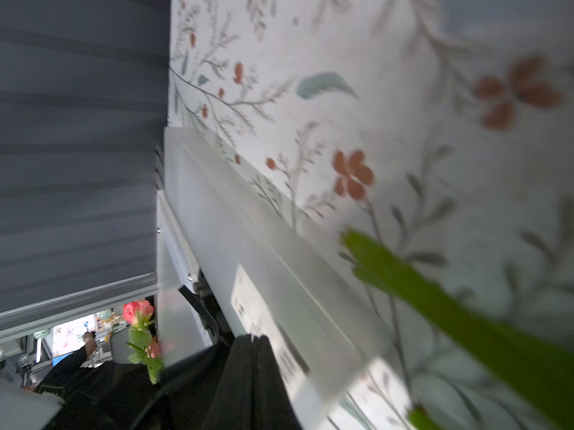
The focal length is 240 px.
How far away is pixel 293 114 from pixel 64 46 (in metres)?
0.280

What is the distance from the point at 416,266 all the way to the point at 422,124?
41 millimetres

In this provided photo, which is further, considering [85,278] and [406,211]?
[85,278]

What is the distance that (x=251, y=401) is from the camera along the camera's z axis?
6.5cm

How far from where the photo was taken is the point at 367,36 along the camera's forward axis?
83 mm

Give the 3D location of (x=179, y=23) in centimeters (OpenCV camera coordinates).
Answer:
(-9.4, -15.7, 19.7)

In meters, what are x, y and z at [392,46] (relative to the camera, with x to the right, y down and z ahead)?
(0.032, -0.048, 0.078)

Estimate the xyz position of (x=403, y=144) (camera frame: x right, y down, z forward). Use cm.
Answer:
(3.6, -2.1, 8.0)

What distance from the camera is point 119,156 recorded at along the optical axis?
31.4cm

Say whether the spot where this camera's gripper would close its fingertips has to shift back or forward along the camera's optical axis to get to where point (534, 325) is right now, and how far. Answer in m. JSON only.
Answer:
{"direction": "back", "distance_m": 0.029}

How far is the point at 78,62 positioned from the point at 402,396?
14.54 inches

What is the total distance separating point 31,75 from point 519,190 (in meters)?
0.372

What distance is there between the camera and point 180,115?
0.228m

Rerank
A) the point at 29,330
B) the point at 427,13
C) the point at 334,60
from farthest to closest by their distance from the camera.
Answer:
the point at 29,330 → the point at 334,60 → the point at 427,13

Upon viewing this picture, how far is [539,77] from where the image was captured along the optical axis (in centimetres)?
5.9

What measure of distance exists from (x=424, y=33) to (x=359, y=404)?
128mm

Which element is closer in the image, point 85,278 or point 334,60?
point 334,60

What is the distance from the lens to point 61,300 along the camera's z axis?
364mm

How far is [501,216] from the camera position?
0.067m

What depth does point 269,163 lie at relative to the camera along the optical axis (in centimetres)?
13.2

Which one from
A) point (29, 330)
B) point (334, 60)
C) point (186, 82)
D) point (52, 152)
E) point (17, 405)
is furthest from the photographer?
point (29, 330)

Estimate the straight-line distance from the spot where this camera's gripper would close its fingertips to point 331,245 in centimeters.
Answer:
5.0

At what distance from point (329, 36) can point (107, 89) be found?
0.296m

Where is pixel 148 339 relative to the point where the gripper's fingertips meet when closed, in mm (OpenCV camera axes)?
(-320, 228, 448)

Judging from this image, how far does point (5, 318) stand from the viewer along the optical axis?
0.319 m

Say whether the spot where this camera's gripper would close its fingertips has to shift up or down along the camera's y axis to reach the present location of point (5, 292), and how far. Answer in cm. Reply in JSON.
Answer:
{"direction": "down", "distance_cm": 6.1}

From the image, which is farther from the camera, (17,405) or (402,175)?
(17,405)
